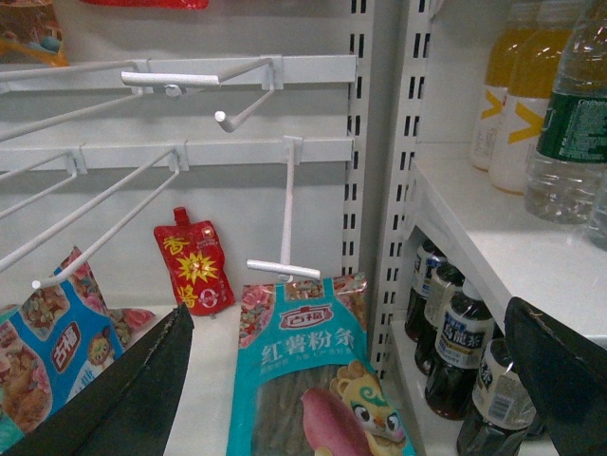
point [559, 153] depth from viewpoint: 33.5 cm.
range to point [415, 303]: 60.2 cm.
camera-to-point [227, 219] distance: 56.2 cm.
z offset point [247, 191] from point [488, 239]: 20.1 cm.
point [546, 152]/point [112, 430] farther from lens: Point [546, 152].
